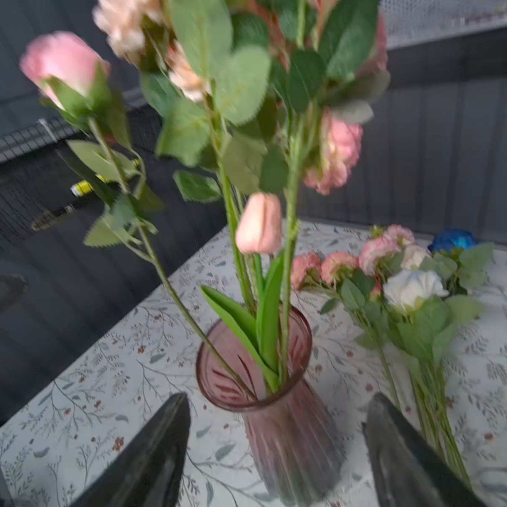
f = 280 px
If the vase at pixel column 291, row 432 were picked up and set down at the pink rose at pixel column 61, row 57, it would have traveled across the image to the left.
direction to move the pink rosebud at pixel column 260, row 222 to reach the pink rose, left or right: left
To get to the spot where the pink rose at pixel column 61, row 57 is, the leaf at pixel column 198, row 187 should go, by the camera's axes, 9.0 cm left, 8.2 cm up and 4.4 cm back.
